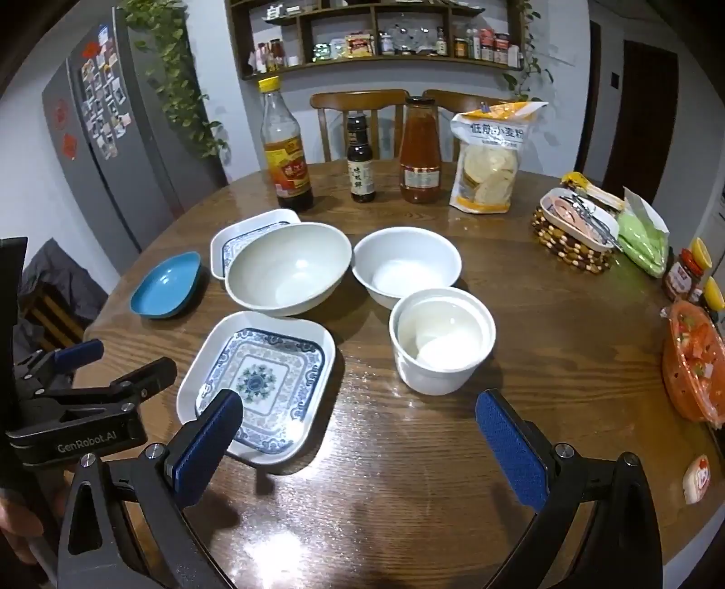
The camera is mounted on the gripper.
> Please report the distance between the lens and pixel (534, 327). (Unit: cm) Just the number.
26.9
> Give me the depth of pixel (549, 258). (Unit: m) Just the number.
0.341
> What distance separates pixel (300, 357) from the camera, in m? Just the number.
0.271
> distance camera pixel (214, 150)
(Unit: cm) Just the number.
111.1
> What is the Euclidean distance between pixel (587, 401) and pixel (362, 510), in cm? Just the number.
23.9
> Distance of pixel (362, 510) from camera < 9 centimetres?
no
